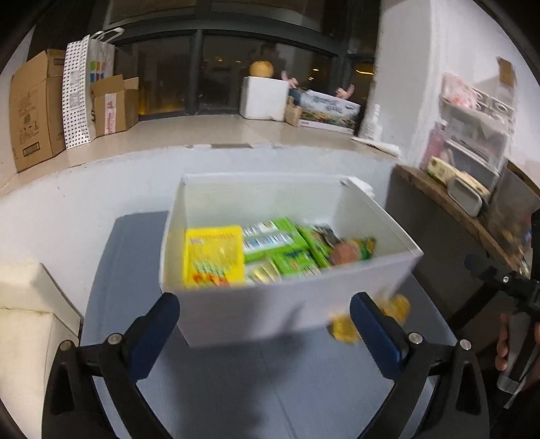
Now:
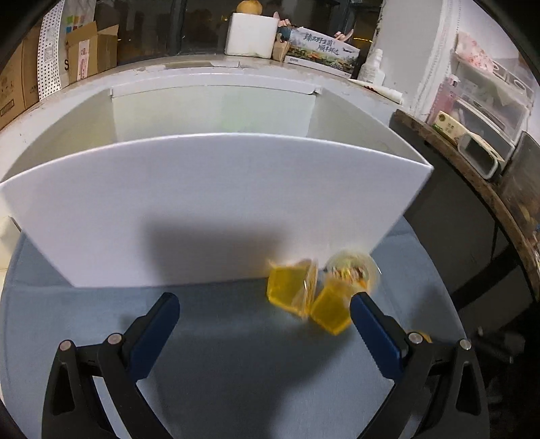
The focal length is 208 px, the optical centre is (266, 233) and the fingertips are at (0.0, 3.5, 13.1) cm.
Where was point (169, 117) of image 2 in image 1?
[233, 206]
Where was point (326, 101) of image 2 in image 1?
[351, 191]
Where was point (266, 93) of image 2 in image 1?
[306, 186]
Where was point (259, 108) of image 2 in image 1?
[301, 198]
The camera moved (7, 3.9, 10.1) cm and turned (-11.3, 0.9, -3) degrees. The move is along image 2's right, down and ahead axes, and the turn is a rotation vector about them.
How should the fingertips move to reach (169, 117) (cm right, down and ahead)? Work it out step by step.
Match in image 1: (233, 206)
Lens distortion: too large to triangulate
Estimated depth ≈ 21.4 cm
Right of the camera ≈ -12.4 cm
Down from the camera ≈ -14.9 cm
From the fingertips = (right, down, depth) − fingertips = (-12.4, -14.9, 21.4) − (0.0, 3.5, 13.1) = (-12.4, -18.4, 8.3) cm
Between the fingers? no
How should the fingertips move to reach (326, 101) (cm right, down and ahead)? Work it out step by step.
Match in image 1: (351, 191)
Lens distortion: too large to triangulate
Estimated depth ≈ 22.2 cm
Right of the camera ≈ 7.8 cm
Down from the camera ≈ -17.3 cm
From the fingertips = (right, down, depth) − fingertips = (7.8, -17.3, 22.2) − (0.0, 3.5, 13.1) = (7.8, -20.8, 9.1) cm
Between the fingers? no
